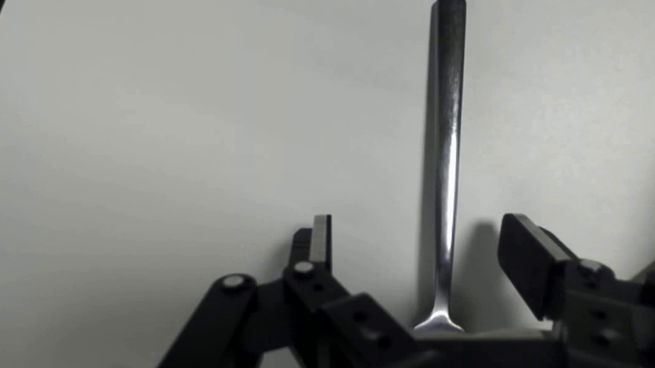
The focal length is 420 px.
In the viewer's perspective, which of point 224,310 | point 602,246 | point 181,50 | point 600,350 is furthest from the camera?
point 181,50

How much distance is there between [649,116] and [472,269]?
0.09 m

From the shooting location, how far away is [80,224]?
191 millimetres

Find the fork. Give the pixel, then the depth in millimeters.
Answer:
(449, 121), 175 millimeters

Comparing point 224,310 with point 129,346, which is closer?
point 224,310

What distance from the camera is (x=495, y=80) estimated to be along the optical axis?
0.577ft

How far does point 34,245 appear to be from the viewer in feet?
0.63

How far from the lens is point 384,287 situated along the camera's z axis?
175mm

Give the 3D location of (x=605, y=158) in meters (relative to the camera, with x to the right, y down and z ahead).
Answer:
(0.112, -0.011, 0.169)

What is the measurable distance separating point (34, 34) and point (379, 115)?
0.537 ft

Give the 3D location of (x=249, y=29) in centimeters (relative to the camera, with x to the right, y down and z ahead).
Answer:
(-3.4, -6.8, 18.9)

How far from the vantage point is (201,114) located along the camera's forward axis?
18.9 centimetres

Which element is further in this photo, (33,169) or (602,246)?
(33,169)

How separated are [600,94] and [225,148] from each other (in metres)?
0.16

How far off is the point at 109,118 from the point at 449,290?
0.542 ft

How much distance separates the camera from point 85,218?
19.1 cm

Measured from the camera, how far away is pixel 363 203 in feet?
0.58

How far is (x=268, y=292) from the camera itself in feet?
0.39
